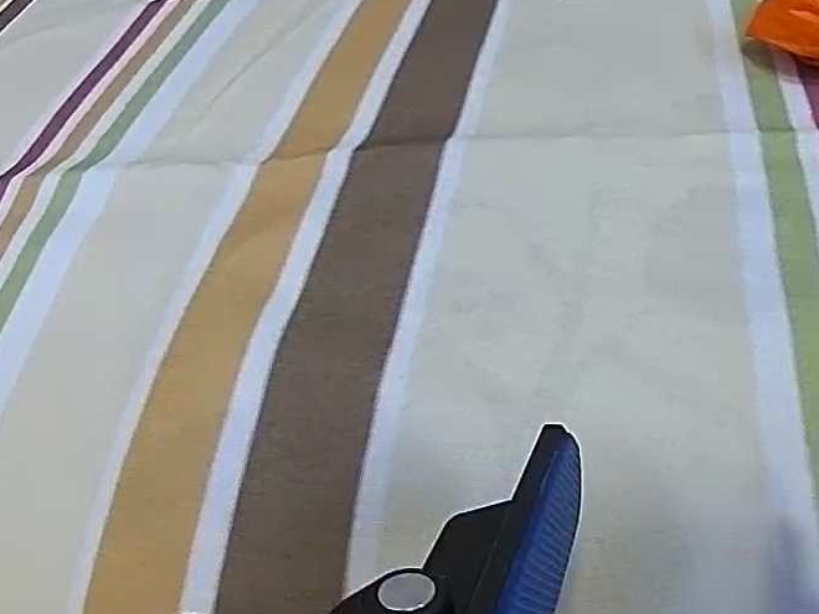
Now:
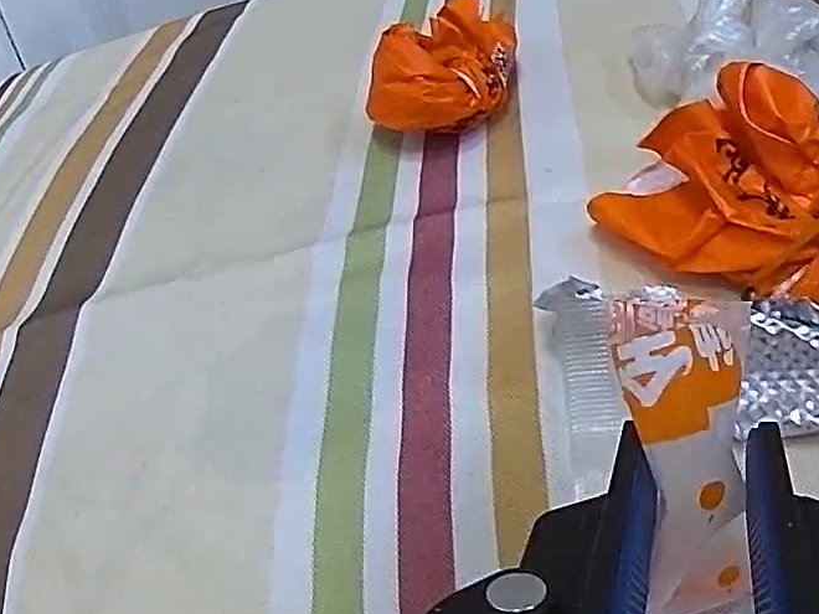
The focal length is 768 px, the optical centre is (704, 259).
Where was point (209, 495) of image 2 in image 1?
[669, 332]
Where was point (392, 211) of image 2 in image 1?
[791, 120]
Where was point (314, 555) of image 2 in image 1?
[804, 390]
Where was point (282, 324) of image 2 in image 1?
[712, 194]
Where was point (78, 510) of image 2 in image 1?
[487, 336]
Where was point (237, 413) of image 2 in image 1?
[685, 264]
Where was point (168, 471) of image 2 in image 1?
[611, 307]
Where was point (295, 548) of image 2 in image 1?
[782, 384]
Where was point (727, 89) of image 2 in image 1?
out of view
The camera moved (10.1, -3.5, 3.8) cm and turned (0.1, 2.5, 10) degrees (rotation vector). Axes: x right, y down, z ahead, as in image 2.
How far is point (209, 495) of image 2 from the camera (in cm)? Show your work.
Match in image 1: (669, 332)
Lens distortion: too large to triangulate
Depth by eye ≈ 14.3 cm
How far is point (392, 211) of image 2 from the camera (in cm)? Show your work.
Match in image 1: (791, 120)
Lens distortion: too large to triangulate
Depth by eye ≈ 21.1 cm
